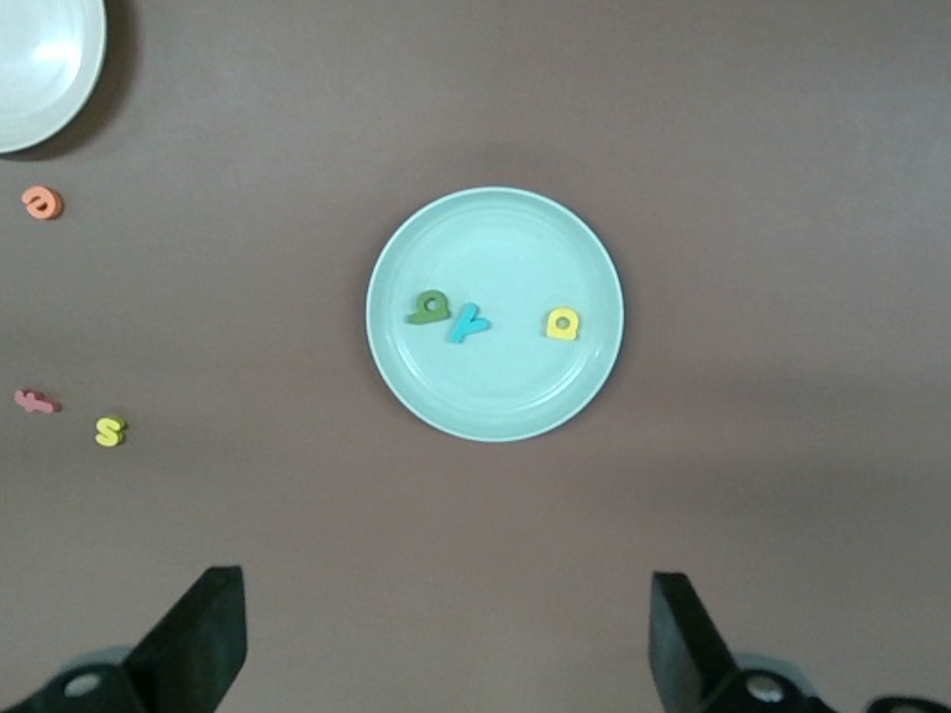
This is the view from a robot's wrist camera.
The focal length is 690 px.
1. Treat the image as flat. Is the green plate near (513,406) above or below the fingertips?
above
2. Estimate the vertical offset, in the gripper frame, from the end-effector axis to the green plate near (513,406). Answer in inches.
down by 1.8 inches
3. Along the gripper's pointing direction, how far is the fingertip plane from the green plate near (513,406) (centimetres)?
39.8 centimetres
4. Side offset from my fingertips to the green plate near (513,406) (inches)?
right by 1.0 inches
